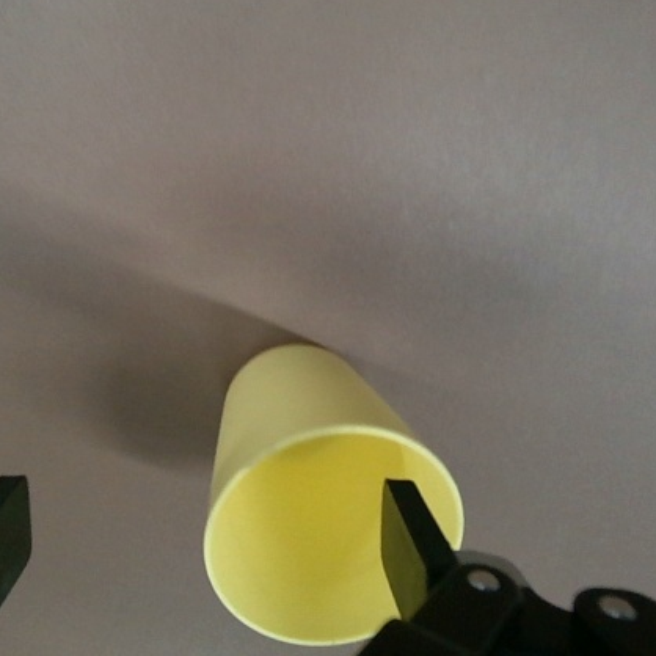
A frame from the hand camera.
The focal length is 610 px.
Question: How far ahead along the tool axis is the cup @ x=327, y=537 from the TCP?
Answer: 4.9 cm.

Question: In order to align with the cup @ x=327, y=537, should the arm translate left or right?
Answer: Right.

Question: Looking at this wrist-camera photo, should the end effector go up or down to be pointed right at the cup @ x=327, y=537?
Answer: Down.

